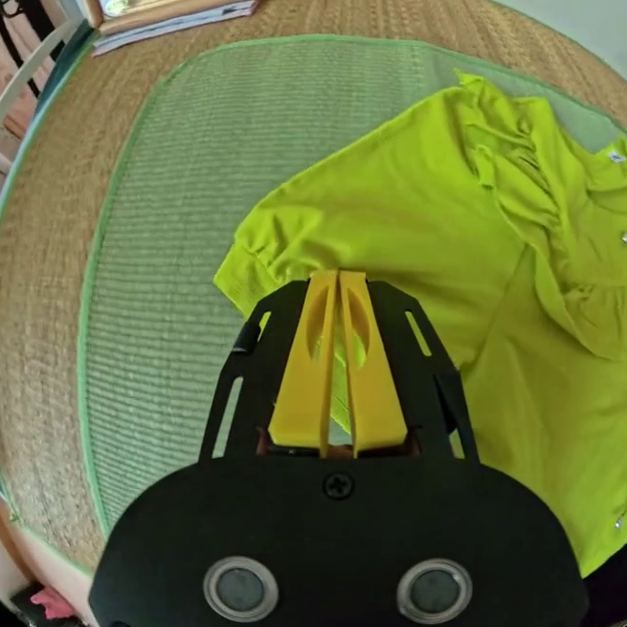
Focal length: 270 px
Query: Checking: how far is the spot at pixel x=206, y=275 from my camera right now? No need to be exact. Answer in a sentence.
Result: Measured from the camera, the spot at pixel x=206, y=275 is 7 inches away.
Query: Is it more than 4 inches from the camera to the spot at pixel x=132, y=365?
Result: Yes.
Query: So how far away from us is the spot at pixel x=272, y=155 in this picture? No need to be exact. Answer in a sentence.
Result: The camera's distance to the spot at pixel x=272, y=155 comes out to 8 inches.
